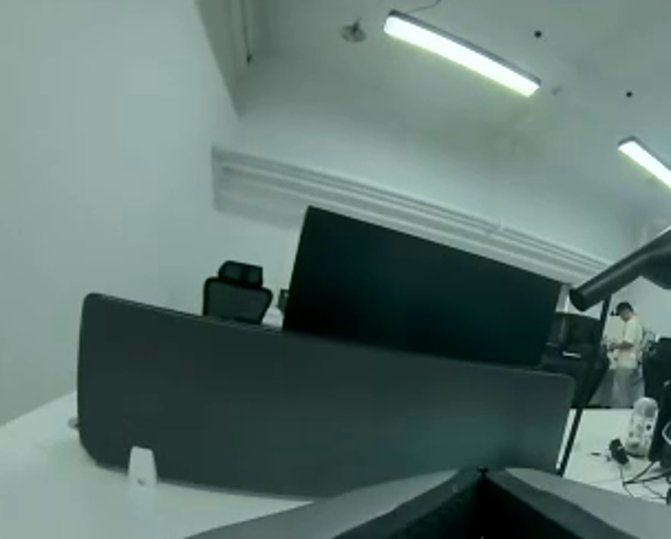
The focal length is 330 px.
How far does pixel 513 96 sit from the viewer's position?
2.819 metres

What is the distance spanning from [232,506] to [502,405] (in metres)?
0.448

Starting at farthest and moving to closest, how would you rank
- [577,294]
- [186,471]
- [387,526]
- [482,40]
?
[482,40] → [186,471] → [577,294] → [387,526]

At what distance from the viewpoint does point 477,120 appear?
334.7cm

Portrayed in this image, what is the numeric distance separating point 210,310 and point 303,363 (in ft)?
7.478

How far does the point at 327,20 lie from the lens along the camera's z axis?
112.99 inches

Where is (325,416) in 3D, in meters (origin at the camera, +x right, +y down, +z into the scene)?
(-0.024, 0.209, 0.474)

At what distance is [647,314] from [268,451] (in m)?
4.464

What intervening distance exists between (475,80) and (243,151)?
2.245m

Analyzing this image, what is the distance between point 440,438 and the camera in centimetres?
47.4

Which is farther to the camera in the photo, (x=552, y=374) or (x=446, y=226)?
(x=446, y=226)

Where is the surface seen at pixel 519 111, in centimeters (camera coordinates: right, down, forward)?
(176.9, -173.0, 295.9)

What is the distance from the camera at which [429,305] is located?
2.116 feet

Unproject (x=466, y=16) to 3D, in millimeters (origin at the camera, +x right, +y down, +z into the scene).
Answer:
(865, -2107, 2270)

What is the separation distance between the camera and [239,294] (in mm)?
2597

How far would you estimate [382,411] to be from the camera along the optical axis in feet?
1.558

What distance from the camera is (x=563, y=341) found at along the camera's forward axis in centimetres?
131.6

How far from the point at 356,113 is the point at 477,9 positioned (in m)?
1.533

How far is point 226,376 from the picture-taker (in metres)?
0.475

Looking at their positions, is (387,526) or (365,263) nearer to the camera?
(387,526)

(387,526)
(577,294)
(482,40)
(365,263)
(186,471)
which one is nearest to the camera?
(387,526)

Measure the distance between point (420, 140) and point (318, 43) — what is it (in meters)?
1.411

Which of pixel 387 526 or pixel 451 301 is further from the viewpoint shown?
pixel 451 301
